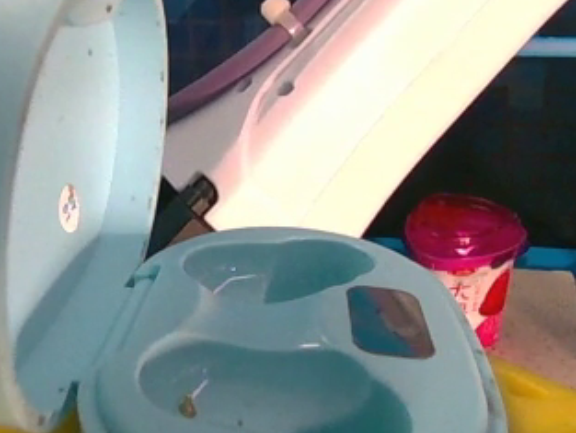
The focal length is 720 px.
[INFO] estimated depth of the surface at [264, 80] (inches): 8.1
[INFO] distance camera to the surface at [295, 428] (inches): 2.7
[INFO] measured depth of the surface at [398, 163] (inches): 8.4
[INFO] viewer distance to the surface at [113, 262] (inches): 3.5
[INFO] the surface at [505, 201] → the surface at [569, 378] length (inches): 9.3
[INFO] the surface at [505, 201] or the surface at [569, 378] farther away: surface at [505, 201]
[INFO] viewer distance to the surface at [407, 308] (inches): 3.2
